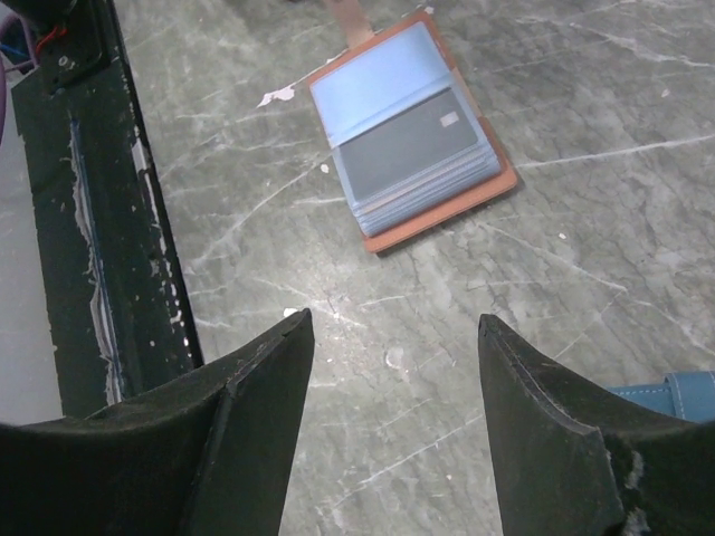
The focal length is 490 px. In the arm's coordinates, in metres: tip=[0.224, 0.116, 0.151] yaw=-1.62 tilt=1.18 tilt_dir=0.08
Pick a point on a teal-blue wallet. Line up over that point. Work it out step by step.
Teal-blue wallet: at (696, 395)
Going straight down, the gripper lands at: (475, 366)
Gap right in the image: about 0.108 m
Gap up in the image: about -0.018 m
Image right, in the arm's axes = (cos(yaw), sin(yaw)) = (cos(-1.62), sin(-1.62)) = (-0.049, -0.999)
Image up, in the arm's axes = (-sin(yaw), cos(yaw)) = (0.999, -0.049)
Move = gap right * image right + gap up * image up = 0.108 * (-0.049, -0.999) + (-0.018) * (0.999, -0.049) = (-0.023, -0.107) m
Goal = tip + move = (0.224, 0.116) + (-0.023, -0.107) = (0.201, 0.009) m
Length of the move = sqrt((-0.023)^2 + (-0.107)^2) = 0.109 m
Lined up before moving (within 0.02 m)? 0.109 >= 0.02, so no
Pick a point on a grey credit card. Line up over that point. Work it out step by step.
Grey credit card: at (430, 133)
Going straight down, the gripper lands at: (475, 366)
Gap right in the image: about -0.020 m
Gap up in the image: about 0.145 m
Image right, in the arm's axes = (cos(yaw), sin(yaw)) = (cos(-1.62), sin(-1.62)) = (-0.049, -0.999)
Image up, in the arm's axes = (-sin(yaw), cos(yaw)) = (0.999, -0.049)
Move = gap right * image right + gap up * image up = -0.020 * (-0.049, -0.999) + 0.145 * (0.999, -0.049) = (0.146, 0.013) m
Goal = tip + move = (0.224, 0.116) + (0.146, 0.013) = (0.370, 0.129) m
Length of the move = sqrt(0.146^2 + 0.013^2) = 0.147 m
Lined up before moving (within 0.02 m)? 0.147 >= 0.02, so no
